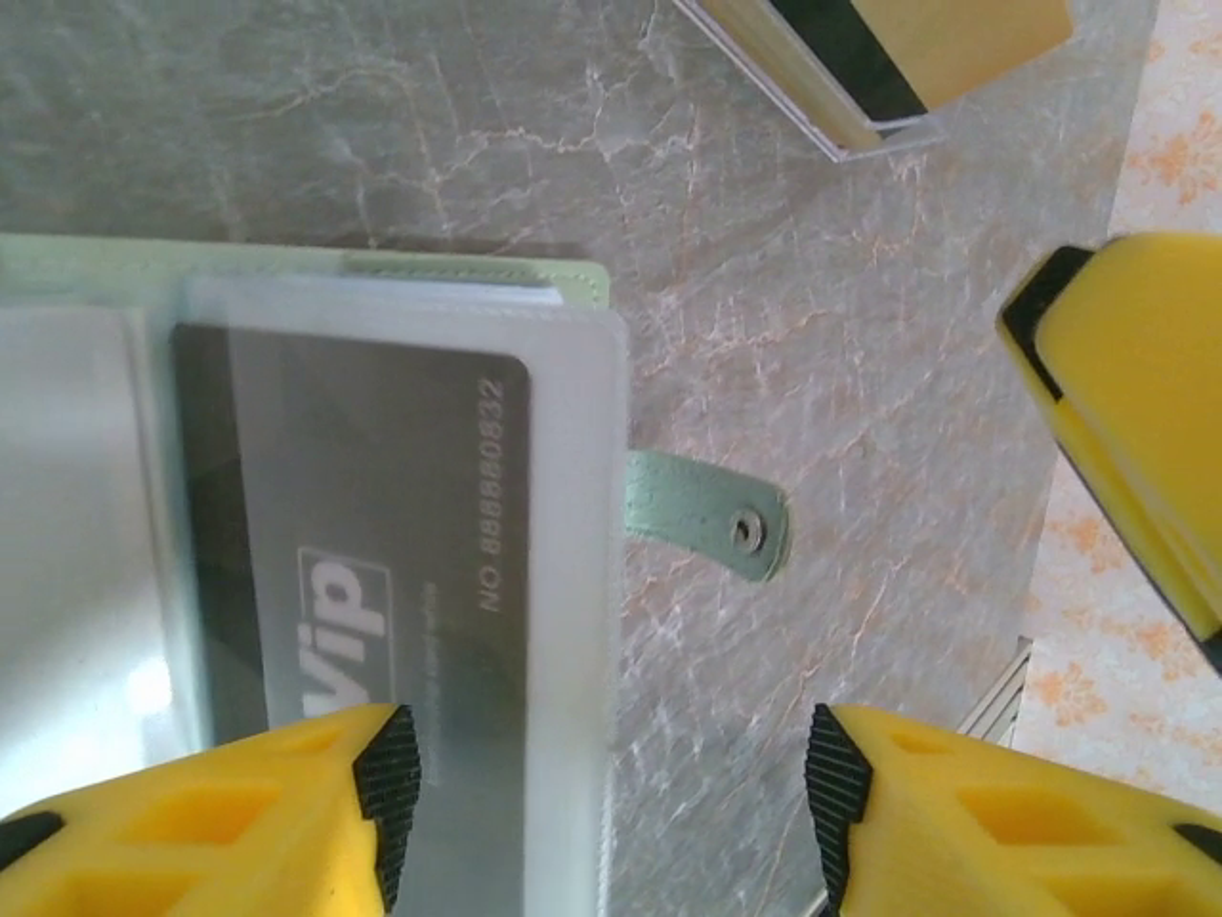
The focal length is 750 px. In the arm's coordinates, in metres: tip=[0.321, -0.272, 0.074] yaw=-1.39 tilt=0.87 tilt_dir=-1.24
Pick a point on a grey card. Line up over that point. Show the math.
Grey card: at (358, 469)
Spot straight below the gripper: (348, 586)
Gap right in the picture ≈ -0.013 m
Gap up in the picture ≈ 0.033 m
Picture right, in the arm's axes = (cos(yaw), sin(yaw)) = (cos(-1.39), sin(-1.39)) = (0.180, -0.984)
Picture up, in the arm's axes = (-sin(yaw), cos(yaw)) = (0.984, 0.180)
Move = gap right × picture right + gap up × picture up = -0.013 × (0.180, -0.984) + 0.033 × (0.984, 0.180) = (0.030, 0.019) m
Goal = tip + move = (0.321, -0.272) + (0.030, 0.019) = (0.351, -0.253) m
Length of the move = √(0.030² + 0.019²) = 0.036 m
Already lined up (within 0.02 m)? 0.036 ≥ 0.02, so no
